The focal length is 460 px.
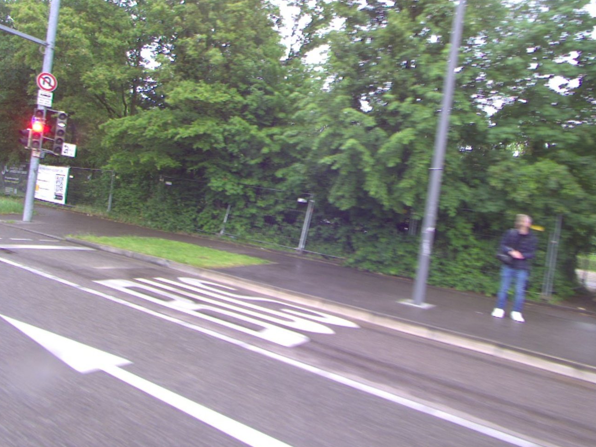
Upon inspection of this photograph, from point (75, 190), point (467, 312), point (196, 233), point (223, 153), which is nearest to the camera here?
point (467, 312)

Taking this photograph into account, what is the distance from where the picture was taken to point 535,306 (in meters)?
10.5

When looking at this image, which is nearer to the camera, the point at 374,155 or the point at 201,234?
the point at 374,155

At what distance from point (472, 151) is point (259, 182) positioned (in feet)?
23.1

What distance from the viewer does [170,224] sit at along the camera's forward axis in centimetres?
1739

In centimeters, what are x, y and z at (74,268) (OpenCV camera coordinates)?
(-419, 80, 867)

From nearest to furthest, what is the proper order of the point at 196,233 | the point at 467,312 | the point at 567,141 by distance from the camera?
the point at 467,312 → the point at 567,141 → the point at 196,233

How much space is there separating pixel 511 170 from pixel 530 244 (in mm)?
3326

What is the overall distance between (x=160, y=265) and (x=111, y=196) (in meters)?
11.5

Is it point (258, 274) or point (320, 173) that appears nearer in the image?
point (258, 274)

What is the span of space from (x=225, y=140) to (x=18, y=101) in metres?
13.2

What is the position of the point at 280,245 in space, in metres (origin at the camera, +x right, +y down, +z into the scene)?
(-0.58, 0.71, 15.08)

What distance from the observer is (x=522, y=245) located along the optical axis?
8.35 m

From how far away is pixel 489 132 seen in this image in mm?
11180

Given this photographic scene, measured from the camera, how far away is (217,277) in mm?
9501

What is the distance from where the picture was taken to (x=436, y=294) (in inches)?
411

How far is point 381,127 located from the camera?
1305 centimetres

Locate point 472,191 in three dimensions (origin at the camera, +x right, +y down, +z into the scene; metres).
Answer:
(4.39, -0.78, 11.36)

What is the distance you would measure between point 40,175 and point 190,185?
10.7 meters

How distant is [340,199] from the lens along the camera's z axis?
12207 mm

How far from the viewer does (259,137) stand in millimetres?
14846

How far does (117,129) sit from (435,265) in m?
11.0

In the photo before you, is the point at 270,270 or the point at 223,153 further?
the point at 223,153
